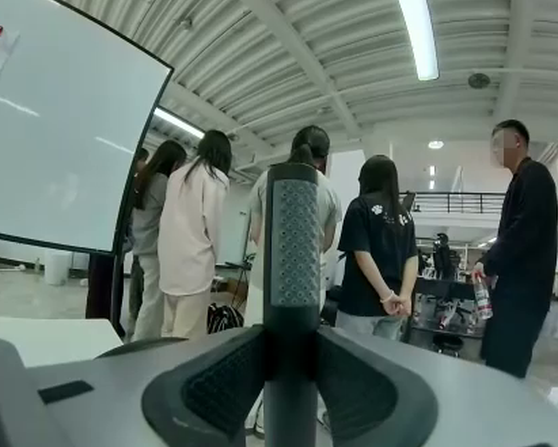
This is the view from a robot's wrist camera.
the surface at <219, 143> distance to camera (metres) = 1.0
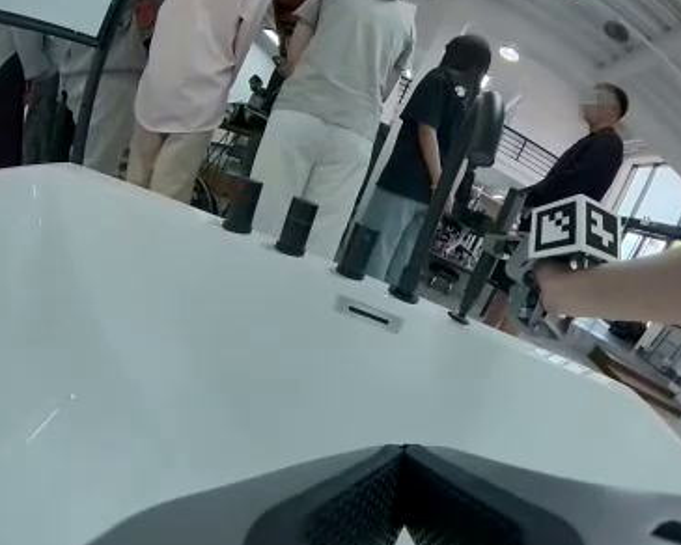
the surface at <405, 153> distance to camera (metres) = 1.0
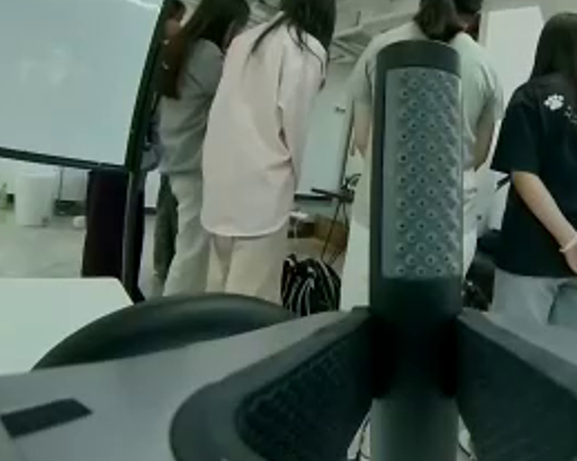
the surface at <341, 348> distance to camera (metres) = 0.1
